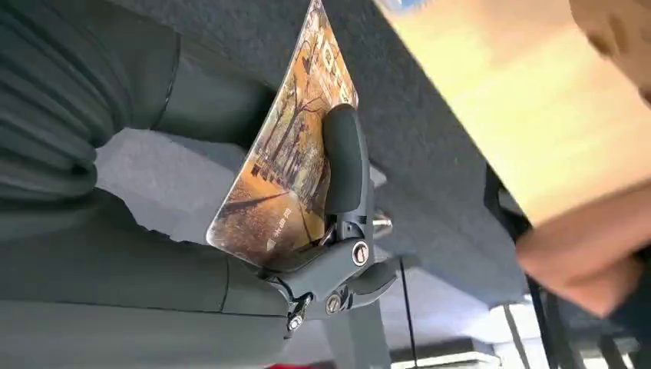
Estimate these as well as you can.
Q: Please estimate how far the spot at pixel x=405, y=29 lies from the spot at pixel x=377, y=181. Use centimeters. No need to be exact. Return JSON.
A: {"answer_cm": 131}
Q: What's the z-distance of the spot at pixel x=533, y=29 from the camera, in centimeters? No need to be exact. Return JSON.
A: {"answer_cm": 27}
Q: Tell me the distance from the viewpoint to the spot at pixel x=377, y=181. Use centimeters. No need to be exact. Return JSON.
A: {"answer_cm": 157}
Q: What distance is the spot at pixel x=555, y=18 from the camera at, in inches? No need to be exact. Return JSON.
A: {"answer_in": 10}
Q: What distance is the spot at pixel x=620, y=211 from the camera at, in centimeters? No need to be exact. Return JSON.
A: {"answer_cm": 46}
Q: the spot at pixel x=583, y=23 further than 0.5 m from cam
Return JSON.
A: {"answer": false}
